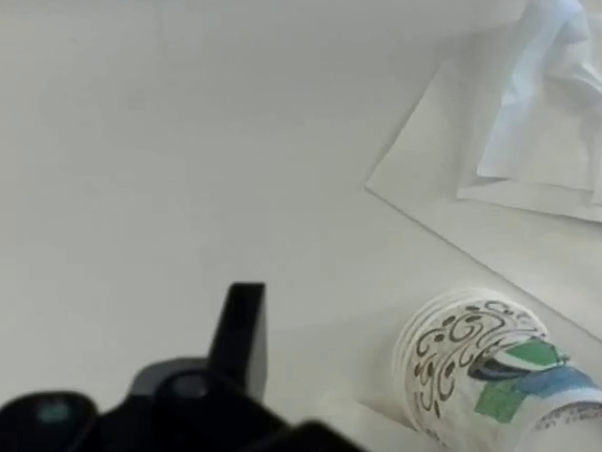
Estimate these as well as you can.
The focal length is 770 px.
point [382, 83] depth beyond point [589, 412] ... 10 centimetres
point [267, 80] observed depth ... 40 centimetres
camera range to point [473, 122] ... 42 centimetres
point [382, 83] ↔ point [167, 300] distance ... 16 centimetres
